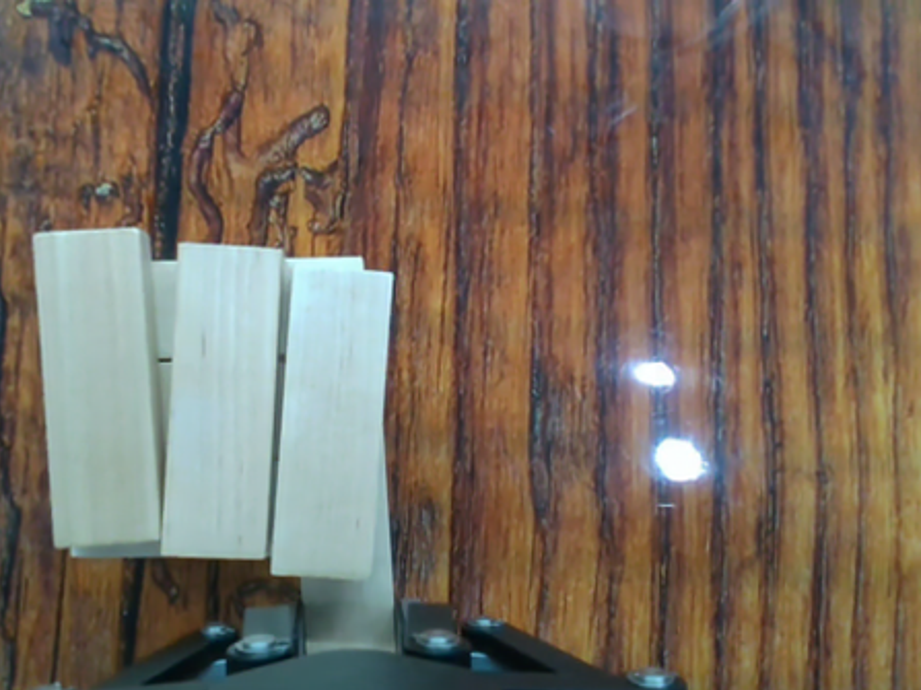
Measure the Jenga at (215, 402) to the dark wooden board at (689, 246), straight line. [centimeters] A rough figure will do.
It's about 18cm.
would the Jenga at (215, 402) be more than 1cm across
yes
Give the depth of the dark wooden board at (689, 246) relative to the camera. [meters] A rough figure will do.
It's about 0.32m away.
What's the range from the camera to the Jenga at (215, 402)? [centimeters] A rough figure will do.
Maybe 22cm.
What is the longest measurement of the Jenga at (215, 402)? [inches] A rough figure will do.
3in end to end.
